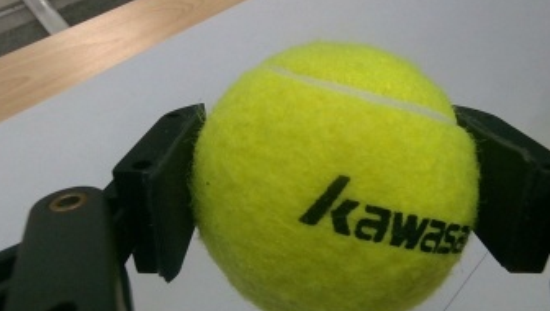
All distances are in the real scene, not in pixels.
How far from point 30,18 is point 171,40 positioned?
145.1 cm

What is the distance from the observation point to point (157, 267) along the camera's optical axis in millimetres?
83

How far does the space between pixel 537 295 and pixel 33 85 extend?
0.410 meters

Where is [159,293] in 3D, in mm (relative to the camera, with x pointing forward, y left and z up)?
(199, 63, -76)

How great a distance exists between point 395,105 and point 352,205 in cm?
2.2

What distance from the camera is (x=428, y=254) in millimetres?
72

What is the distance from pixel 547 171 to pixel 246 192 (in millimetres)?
63

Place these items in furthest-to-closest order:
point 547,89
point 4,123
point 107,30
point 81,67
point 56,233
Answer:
point 107,30 → point 81,67 → point 547,89 → point 4,123 → point 56,233

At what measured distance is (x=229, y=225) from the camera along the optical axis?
0.256 ft

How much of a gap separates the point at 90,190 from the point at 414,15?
0.352 metres

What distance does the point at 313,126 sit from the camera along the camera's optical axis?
0.070 metres

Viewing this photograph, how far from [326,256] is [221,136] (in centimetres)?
3.4

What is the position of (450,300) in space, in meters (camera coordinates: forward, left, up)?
(0.196, -0.102, -0.084)

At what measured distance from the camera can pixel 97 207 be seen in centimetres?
7.4

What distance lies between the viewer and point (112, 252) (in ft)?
0.209

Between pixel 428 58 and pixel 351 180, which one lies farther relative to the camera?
pixel 428 58

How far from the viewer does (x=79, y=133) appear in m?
0.261

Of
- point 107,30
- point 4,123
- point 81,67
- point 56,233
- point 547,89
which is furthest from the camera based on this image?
point 107,30

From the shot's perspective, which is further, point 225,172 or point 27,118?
point 27,118

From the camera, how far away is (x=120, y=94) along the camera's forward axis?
282 millimetres

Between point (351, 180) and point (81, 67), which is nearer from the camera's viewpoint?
point (351, 180)

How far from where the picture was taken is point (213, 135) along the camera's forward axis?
0.083m

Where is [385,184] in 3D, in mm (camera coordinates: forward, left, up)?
(68, -22, -6)
